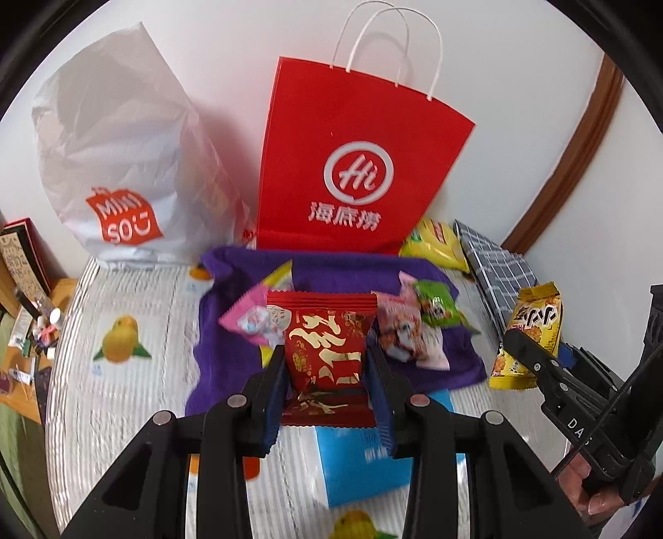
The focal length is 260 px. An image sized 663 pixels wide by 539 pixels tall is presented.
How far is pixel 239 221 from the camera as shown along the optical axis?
346mm

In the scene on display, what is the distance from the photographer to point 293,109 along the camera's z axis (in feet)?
0.675

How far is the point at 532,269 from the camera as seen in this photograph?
555 mm

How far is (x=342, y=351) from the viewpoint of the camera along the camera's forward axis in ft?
0.352

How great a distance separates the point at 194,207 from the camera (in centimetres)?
24.6

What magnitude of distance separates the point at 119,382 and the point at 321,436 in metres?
0.230

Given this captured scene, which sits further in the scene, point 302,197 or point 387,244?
point 387,244

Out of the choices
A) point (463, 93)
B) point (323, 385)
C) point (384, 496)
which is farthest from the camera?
point (463, 93)

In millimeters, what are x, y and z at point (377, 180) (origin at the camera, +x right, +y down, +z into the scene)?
(61, -131, 287)

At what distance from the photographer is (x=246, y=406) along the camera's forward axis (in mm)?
72

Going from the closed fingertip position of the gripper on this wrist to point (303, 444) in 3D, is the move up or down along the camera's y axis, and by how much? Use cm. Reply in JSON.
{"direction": "down", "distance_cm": 12.5}

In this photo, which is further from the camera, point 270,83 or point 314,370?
point 270,83

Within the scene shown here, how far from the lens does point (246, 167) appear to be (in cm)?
35.2

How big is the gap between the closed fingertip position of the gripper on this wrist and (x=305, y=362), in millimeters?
27

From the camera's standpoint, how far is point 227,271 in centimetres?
28.4

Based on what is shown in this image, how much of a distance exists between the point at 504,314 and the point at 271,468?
0.430m

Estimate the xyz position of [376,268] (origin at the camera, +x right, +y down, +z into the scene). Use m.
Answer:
(0.074, -0.030, 0.384)

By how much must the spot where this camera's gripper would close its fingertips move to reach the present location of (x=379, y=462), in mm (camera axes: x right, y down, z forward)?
(45, 115, 49)

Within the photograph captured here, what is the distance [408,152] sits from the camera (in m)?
0.256

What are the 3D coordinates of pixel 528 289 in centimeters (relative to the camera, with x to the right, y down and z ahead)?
(15.9, 0.1, 15.7)

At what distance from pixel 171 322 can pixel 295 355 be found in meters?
0.239

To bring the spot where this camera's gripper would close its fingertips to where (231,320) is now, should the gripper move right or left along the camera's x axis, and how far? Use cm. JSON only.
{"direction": "left", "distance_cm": 8.9}

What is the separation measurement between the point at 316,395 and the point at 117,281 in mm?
345

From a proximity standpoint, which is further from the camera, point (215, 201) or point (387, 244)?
point (387, 244)

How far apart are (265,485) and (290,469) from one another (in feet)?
0.103

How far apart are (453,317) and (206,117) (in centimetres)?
44.0

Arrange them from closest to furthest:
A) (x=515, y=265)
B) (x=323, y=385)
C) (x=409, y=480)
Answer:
(x=323, y=385) → (x=409, y=480) → (x=515, y=265)
